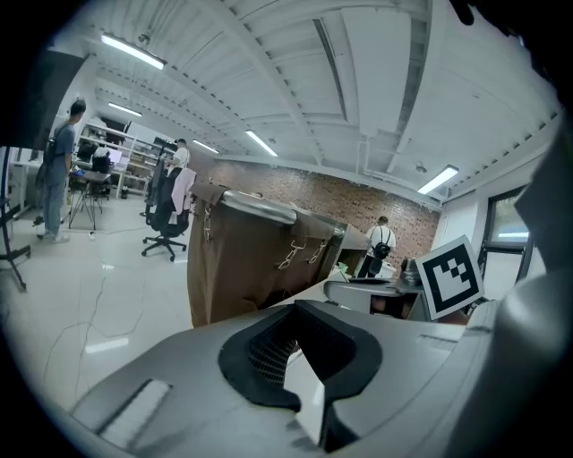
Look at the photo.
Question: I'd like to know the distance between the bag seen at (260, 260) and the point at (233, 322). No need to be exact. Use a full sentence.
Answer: The distance separating the bag seen at (260, 260) and the point at (233, 322) is roughly 13 cm.

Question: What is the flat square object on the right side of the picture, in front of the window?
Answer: It is a white board printed with a black-and-white square marker pattern.

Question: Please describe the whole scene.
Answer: This is a wide fisheye view of a bright indoor workspace with a white ceiling, strip lights and a brick wall at the back. A few people are standing around the room, with desks, shelves and a chair on the left. A large brown covered object stands near the middle, behind the grey equipment in the foreground.

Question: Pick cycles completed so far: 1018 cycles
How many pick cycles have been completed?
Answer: 1018 cycles

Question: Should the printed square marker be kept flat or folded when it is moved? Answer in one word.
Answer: Flat

